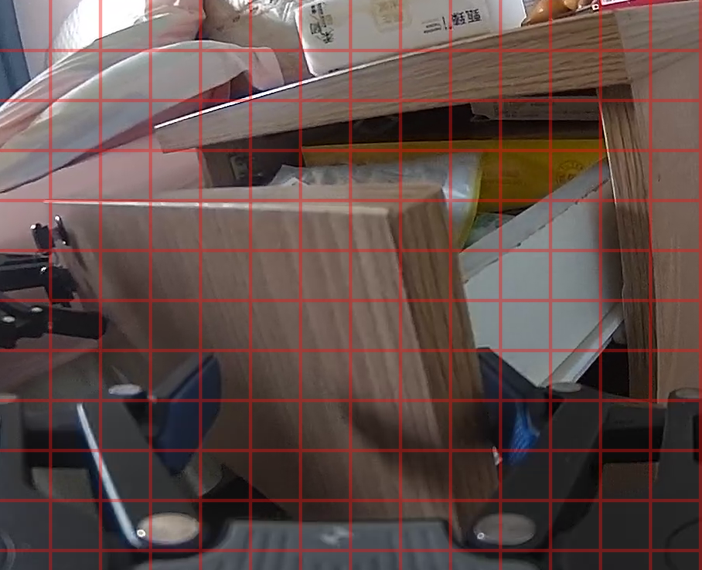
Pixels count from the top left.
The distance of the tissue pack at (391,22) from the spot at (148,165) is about 340 millimetres.
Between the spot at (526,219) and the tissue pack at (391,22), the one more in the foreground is the spot at (526,219).
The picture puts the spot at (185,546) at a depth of 58 millimetres.
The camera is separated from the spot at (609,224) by 235 millimetres.
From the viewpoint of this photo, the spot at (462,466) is 120 millimetres away.
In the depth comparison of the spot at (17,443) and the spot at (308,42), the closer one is the spot at (17,443).
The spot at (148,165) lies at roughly 594 millimetres from the camera.
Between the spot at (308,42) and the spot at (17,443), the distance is 376 millimetres.
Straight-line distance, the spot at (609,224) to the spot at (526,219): 51 millimetres.
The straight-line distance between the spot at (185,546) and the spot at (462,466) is 76 millimetres.
